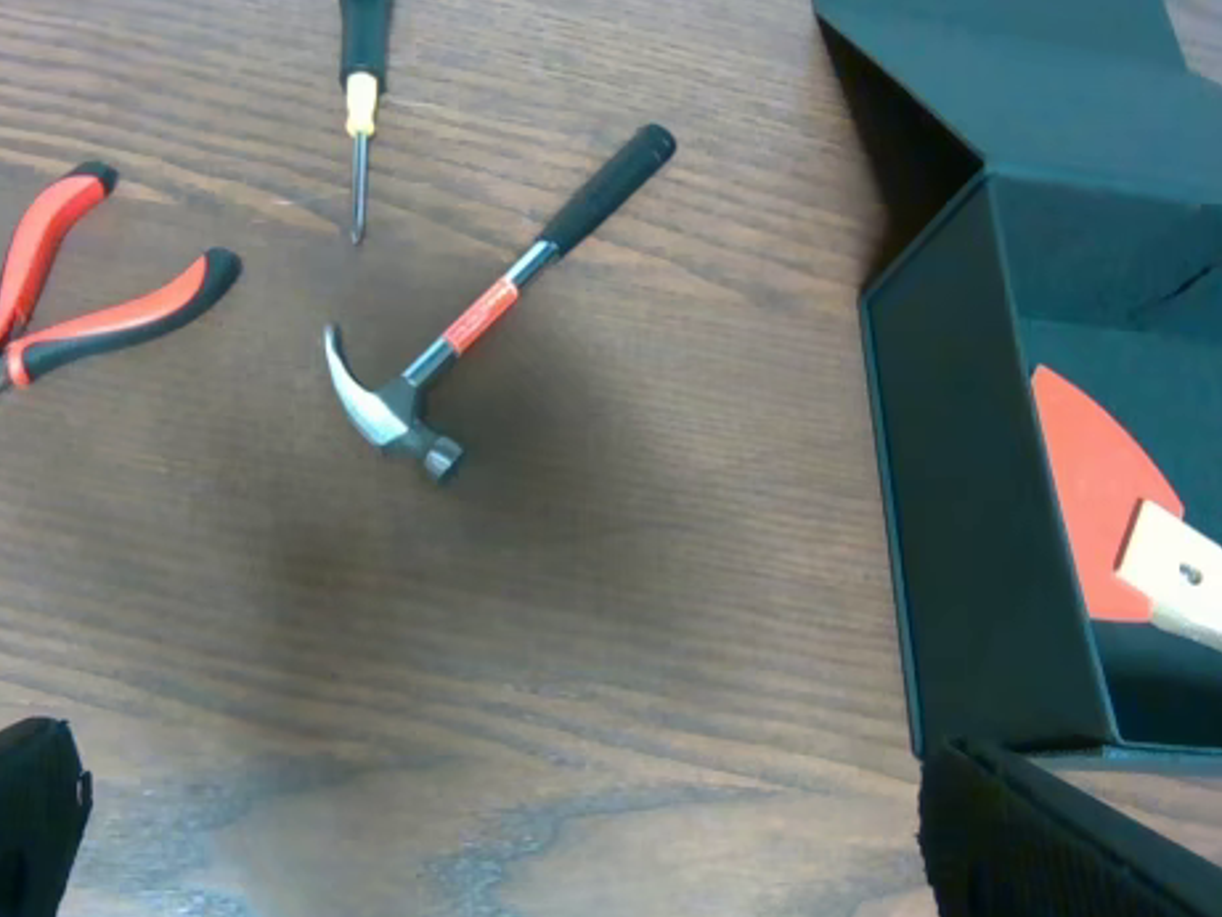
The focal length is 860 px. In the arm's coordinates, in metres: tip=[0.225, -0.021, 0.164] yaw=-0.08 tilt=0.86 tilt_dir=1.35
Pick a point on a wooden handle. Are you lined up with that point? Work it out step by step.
Wooden handle: pixel (1218, 610)
Spot straight below the gripper: (410, 807)
Gap right in the picture: about 0.279 m
Gap up in the picture: about 0.065 m
Picture right, in the arm's axes = (cos(yaw), sin(yaw)) = (cos(-0.08), sin(-0.08)) = (0.997, -0.080)
Picture up, in the arm's axes = (-sin(yaw), cos(yaw)) = (0.080, 0.997)
Move = gap right * picture right + gap up * picture up = 0.279 * (0.997, -0.080) + 0.065 * (0.080, 0.997) = (0.283, 0.042) m
Goal = tip + move = (0.225, -0.021) + (0.283, 0.042) = (0.508, 0.021) m
Distance to move = sqrt(0.283^2 + 0.042^2) = 0.286 m
Lined up (within 0.02 m)? 0.286 >= 0.02, so no
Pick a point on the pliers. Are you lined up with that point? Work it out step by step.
Pliers: pixel (14, 359)
Spot straight below the gripper: (410, 807)
Gap right in the picture: about -0.135 m
Gap up in the picture: about 0.133 m
Picture right, in the arm's axes = (cos(yaw), sin(yaw)) = (cos(-0.08), sin(-0.08)) = (0.997, -0.080)
Picture up, in the arm's axes = (-sin(yaw), cos(yaw)) = (0.080, 0.997)
Move = gap right * picture right + gap up * picture up = -0.135 * (0.997, -0.080) + 0.133 * (0.080, 0.997) = (-0.124, 0.143) m
Goal = tip + move = (0.225, -0.021) + (-0.124, 0.143) = (0.101, 0.122) m
Distance to move = sqrt((-0.124)^2 + 0.143^2) = 0.189 m
Lined up (within 0.02 m)? 0.189 >= 0.02, so no
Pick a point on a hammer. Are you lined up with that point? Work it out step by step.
Hammer: pixel (385, 414)
Spot straight below the gripper: (410, 807)
Gap right in the picture: about -0.015 m
Gap up in the picture: about 0.121 m
Picture right, in the arm's axes = (cos(yaw), sin(yaw)) = (cos(-0.08), sin(-0.08)) = (0.997, -0.080)
Picture up, in the arm's axes = (-sin(yaw), cos(yaw)) = (0.080, 0.997)
Move = gap right * picture right + gap up * picture up = -0.015 * (0.997, -0.080) + 0.121 * (0.080, 0.997) = (-0.005, 0.122) m
Goal = tip + move = (0.225, -0.021) + (-0.005, 0.122) = (0.220, 0.101) m
Distance to move = sqrt((-0.005)^2 + 0.122^2) = 0.122 m
Lined up (within 0.02 m)? 0.122 >= 0.02, so no
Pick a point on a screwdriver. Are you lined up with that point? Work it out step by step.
Screwdriver: pixel (361, 41)
Spot straight below the gripper: (410, 807)
Gap right in the picture: about -0.034 m
Gap up in the picture: about 0.288 m
Picture right, in the arm's axes = (cos(yaw), sin(yaw)) = (cos(-0.08), sin(-0.08)) = (0.997, -0.080)
Picture up, in the arm's axes = (-sin(yaw), cos(yaw)) = (0.080, 0.997)
Move = gap right * picture right + gap up * picture up = -0.034 * (0.997, -0.080) + 0.288 * (0.080, 0.997) = (-0.011, 0.290) m
Goal = tip + move = (0.225, -0.021) + (-0.011, 0.290) = (0.214, 0.269) m
Distance to move = sqrt((-0.011)^2 + 0.290^2) = 0.290 m
Lined up (within 0.02 m)? 0.290 >= 0.02, so no
